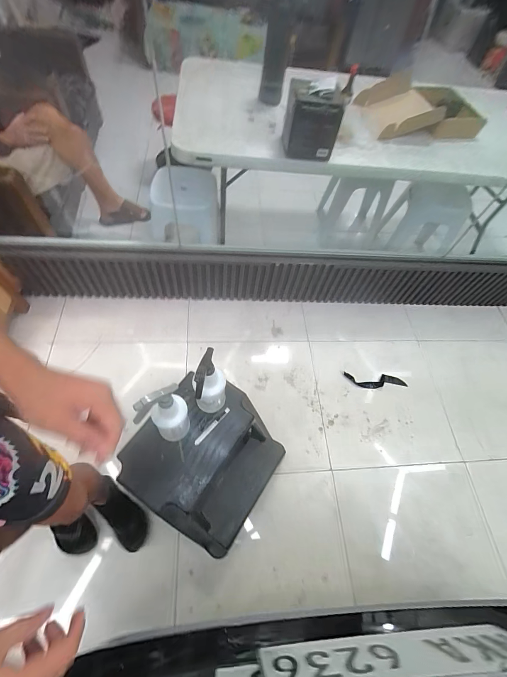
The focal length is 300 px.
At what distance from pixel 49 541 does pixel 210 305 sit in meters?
1.126

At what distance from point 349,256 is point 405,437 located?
2.790ft

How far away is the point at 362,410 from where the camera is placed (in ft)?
4.426

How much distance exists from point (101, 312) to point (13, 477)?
1.153 meters

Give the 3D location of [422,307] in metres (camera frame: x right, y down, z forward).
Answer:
(0.963, -0.174, 1.698)

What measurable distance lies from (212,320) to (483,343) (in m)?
1.500

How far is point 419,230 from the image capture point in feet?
5.930

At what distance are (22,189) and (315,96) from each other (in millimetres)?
1227

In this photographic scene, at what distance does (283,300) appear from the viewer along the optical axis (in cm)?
159.5

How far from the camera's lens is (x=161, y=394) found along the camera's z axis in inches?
23.64

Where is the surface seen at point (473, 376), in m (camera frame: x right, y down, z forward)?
(1.164, 0.203, 1.577)

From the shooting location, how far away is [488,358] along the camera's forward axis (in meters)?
1.634

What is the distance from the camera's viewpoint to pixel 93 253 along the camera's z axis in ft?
4.110

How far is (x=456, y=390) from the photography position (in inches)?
59.24

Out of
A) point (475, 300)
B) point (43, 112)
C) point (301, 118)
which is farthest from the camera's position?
point (475, 300)

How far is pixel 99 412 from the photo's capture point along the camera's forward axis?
34.0 cm

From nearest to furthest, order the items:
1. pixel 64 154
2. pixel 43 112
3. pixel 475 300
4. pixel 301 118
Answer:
pixel 301 118
pixel 43 112
pixel 64 154
pixel 475 300

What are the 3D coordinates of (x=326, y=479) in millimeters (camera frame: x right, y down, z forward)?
(294, 568, 1198)

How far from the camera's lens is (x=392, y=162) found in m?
1.064

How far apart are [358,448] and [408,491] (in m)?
0.244

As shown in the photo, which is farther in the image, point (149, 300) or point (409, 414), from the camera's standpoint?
point (149, 300)

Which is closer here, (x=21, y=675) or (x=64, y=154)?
(x=21, y=675)

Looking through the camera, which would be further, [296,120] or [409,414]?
[409,414]
